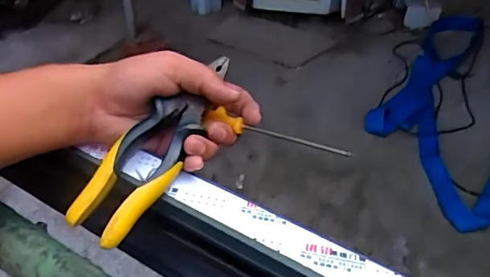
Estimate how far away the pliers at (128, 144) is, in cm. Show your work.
Edge pixels: (229, 65), (101, 236)
Physical size across the view ~ 18.5 cm
Apparent size = sqrt((229 - 101)**2 + (236 - 65)**2) = 214 px
Focal length ~ 480 px
Depth = focal length * physical size / apparent size = 480 * 18.5 / 214 = 41.5 cm
